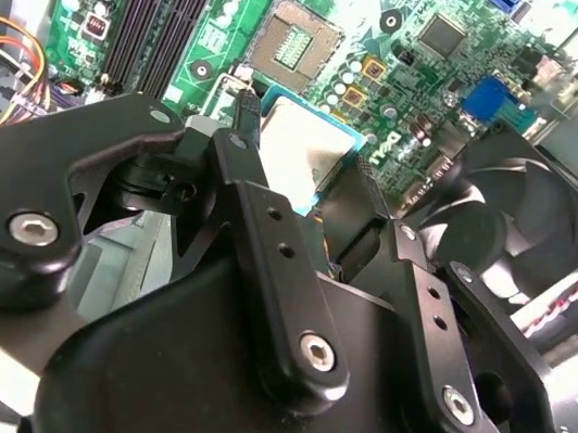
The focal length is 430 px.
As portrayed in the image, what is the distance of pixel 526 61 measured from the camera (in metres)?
0.24

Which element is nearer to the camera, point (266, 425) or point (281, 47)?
point (266, 425)

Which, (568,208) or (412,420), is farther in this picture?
(568,208)

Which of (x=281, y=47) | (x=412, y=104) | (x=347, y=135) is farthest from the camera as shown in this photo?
(x=412, y=104)

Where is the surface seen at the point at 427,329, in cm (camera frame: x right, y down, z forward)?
(2.8, 2.3, 8.7)

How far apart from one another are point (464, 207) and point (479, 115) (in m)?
0.07

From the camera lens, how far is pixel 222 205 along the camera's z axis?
3.76 inches

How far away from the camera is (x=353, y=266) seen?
5.23 inches

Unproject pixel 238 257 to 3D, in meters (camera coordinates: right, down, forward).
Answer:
(-0.010, 0.008, 0.083)

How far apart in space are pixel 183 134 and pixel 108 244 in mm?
246

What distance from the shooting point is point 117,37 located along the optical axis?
0.23 m

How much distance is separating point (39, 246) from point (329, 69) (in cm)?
21.2

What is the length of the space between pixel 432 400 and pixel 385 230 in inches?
2.47

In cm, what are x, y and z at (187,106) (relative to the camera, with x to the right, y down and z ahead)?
(-6.0, -6.5, 25.5)

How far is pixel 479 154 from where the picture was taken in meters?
0.22

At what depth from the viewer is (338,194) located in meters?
0.16

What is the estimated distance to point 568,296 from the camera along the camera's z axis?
0.485 ft

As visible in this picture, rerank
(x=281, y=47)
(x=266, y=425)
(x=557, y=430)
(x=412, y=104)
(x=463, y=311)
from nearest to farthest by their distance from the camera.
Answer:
1. (x=266, y=425)
2. (x=557, y=430)
3. (x=463, y=311)
4. (x=281, y=47)
5. (x=412, y=104)

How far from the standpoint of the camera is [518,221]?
188 millimetres

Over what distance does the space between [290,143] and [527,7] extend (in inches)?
6.70

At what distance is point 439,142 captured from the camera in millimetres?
274

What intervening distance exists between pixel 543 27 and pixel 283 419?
0.26m
